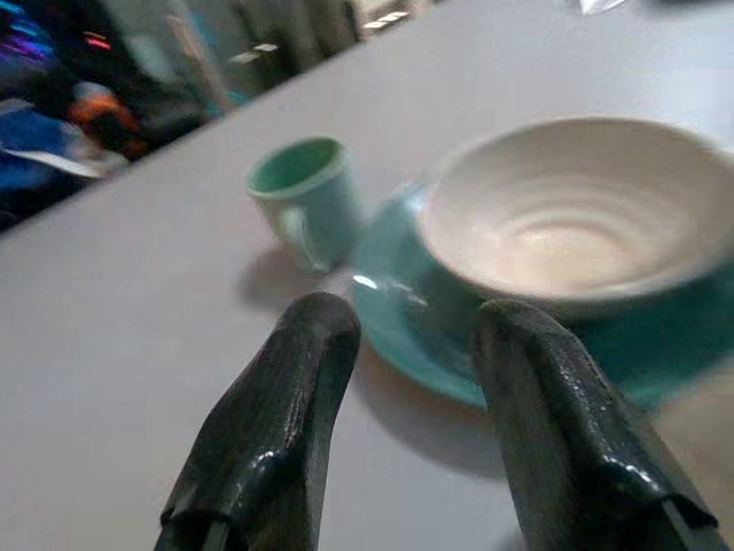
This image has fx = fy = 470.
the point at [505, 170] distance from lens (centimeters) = 30.6
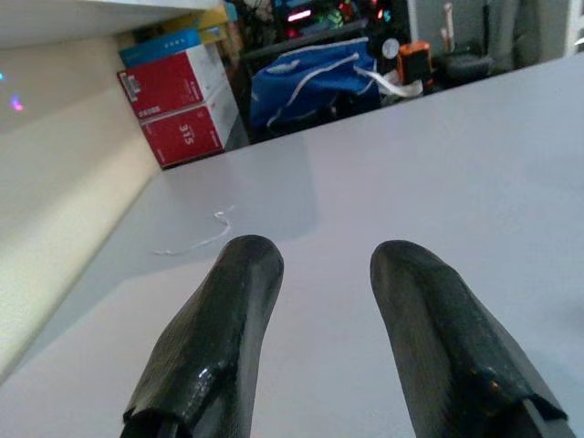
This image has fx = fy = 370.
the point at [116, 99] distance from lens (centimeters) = 70.7
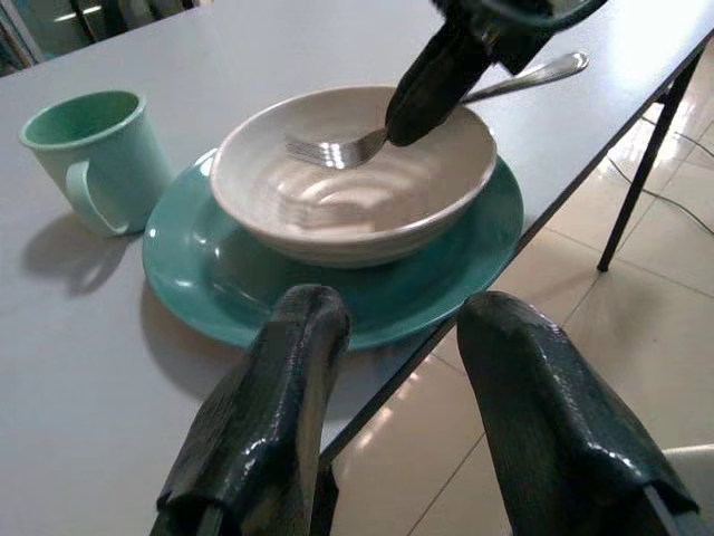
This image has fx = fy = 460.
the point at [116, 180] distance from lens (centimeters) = 29.5
